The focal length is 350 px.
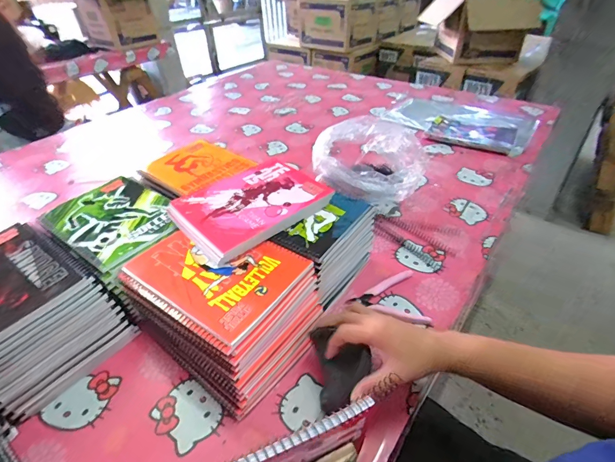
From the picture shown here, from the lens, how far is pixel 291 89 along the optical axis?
52.55 inches

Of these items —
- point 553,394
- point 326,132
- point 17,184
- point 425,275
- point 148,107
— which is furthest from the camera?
point 148,107

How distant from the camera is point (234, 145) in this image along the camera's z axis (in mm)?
985

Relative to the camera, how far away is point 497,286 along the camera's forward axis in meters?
1.502

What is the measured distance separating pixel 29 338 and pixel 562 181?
2.043 m

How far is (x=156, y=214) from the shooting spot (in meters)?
0.545

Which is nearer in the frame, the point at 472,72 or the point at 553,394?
the point at 553,394

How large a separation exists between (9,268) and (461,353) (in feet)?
1.845

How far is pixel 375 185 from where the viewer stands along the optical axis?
675mm

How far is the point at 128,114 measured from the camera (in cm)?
134.2

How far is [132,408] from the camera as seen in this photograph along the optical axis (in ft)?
1.406

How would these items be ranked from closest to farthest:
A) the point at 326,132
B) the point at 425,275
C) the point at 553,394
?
the point at 553,394 < the point at 425,275 < the point at 326,132

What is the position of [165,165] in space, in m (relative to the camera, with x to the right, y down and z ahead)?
(-0.268, -0.122, 0.659)

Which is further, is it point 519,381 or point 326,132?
point 326,132

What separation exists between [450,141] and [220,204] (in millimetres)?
692

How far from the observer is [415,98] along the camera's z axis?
121.9cm

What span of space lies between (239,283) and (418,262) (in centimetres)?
32.8

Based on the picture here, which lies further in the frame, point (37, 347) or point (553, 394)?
point (37, 347)

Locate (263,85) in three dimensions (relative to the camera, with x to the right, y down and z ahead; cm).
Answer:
(-17.9, -59.1, 142.3)

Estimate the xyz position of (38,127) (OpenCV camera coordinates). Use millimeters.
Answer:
(-1125, -435, 1470)

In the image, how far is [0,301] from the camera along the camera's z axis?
16.27 inches

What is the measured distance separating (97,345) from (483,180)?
0.800m

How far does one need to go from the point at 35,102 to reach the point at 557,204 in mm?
2477
